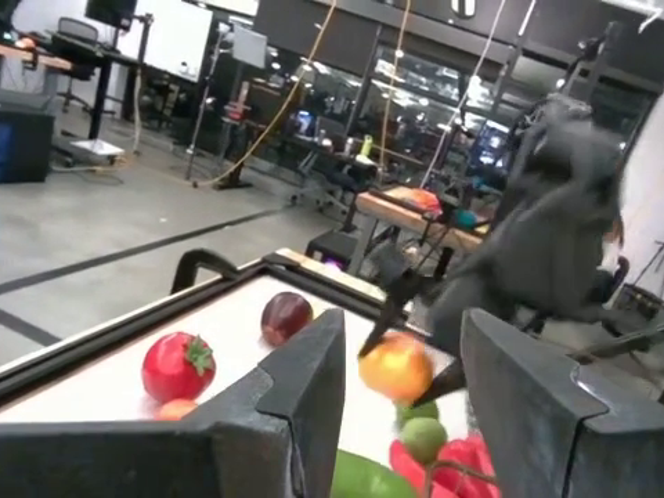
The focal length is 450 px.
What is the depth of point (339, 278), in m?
0.906
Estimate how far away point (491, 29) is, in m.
4.098
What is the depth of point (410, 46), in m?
4.156
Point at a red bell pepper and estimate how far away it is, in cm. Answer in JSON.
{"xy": [406, 461], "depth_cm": 45.0}
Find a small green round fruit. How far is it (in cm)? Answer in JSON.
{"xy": [423, 435], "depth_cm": 47.7}
